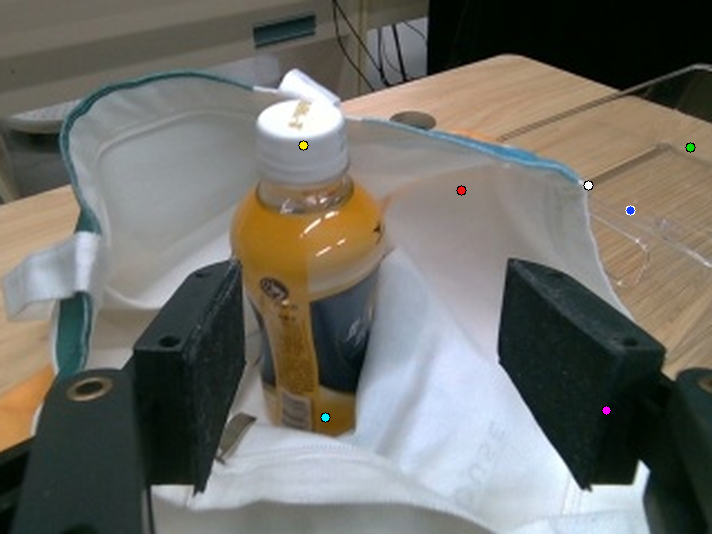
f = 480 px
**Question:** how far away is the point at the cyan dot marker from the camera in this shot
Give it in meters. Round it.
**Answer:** around 0.23 m

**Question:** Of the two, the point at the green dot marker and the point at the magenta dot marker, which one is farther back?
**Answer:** the point at the green dot marker

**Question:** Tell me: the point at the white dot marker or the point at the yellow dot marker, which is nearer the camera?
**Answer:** the point at the yellow dot marker

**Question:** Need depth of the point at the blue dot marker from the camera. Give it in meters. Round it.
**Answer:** around 0.41 m

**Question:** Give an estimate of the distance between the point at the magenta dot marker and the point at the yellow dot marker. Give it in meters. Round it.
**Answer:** around 0.11 m

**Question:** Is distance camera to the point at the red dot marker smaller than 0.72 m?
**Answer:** yep

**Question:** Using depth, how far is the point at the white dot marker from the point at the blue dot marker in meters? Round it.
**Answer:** around 0.04 m

